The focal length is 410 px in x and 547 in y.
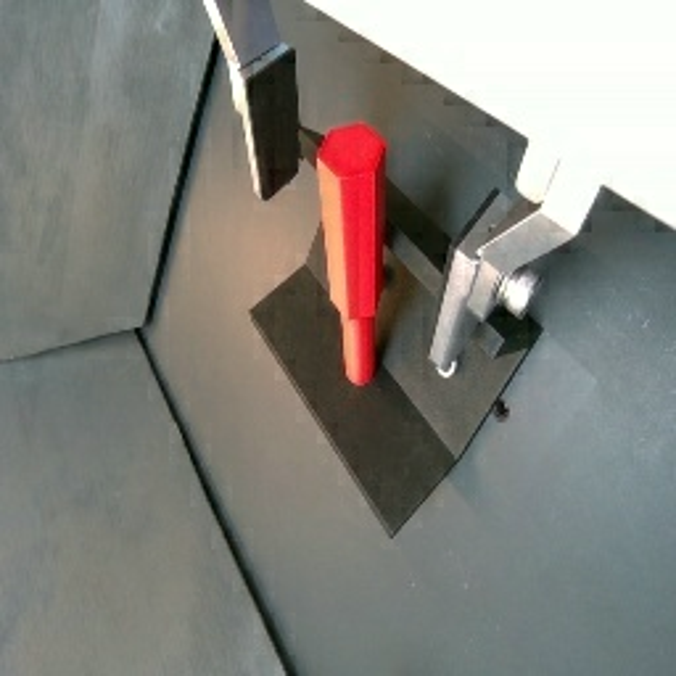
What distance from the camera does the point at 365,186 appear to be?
12.9cm

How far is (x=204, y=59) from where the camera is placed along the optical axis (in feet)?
0.983

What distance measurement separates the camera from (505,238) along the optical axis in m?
0.090

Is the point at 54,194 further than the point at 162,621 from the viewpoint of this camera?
Yes

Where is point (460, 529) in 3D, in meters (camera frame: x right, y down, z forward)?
(0.062, 0.069, 0.197)

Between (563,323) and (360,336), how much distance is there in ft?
0.272

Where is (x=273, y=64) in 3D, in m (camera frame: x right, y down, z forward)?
(-0.020, -0.070, 0.140)

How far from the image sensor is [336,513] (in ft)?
0.816

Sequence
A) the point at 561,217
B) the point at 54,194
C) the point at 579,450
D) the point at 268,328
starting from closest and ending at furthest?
the point at 561,217
the point at 579,450
the point at 268,328
the point at 54,194

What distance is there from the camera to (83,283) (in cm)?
37.5

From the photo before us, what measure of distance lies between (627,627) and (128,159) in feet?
1.238

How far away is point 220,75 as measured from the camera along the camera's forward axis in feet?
0.993

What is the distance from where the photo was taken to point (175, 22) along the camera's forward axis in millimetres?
291

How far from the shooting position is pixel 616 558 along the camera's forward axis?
0.511ft

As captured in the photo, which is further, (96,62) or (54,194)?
(54,194)

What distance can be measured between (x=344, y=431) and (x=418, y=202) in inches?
3.63

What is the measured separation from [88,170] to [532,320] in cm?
34.0

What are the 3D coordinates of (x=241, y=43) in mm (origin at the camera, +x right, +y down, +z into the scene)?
(-29, -72, 134)

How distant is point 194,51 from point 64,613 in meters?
0.328

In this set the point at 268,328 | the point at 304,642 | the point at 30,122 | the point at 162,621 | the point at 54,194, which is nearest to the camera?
the point at 268,328

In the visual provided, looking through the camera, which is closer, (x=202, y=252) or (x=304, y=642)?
(x=304, y=642)

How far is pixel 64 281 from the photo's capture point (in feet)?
1.229

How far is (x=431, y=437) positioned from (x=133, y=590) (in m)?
0.251
